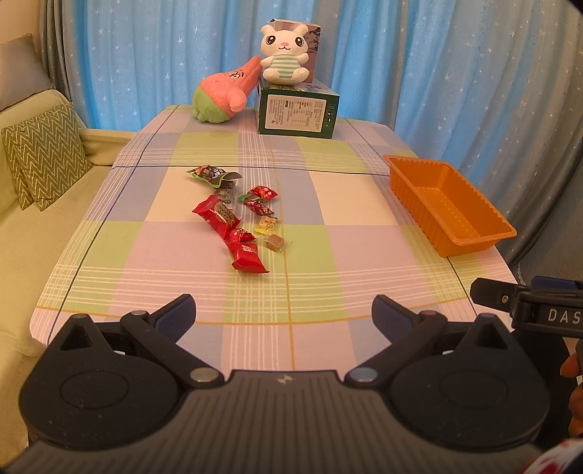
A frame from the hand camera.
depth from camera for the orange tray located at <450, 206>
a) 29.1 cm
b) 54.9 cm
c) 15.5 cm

b) 54.9 cm

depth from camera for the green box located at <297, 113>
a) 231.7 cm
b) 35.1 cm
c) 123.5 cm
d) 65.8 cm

d) 65.8 cm

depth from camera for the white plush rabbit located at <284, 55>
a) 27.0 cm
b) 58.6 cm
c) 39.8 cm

b) 58.6 cm

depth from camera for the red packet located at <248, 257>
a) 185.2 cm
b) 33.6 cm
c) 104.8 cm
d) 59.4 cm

b) 33.6 cm

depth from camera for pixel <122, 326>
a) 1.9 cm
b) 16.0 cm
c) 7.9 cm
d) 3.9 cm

c) 7.9 cm

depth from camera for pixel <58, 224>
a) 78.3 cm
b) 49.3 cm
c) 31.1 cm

a) 78.3 cm

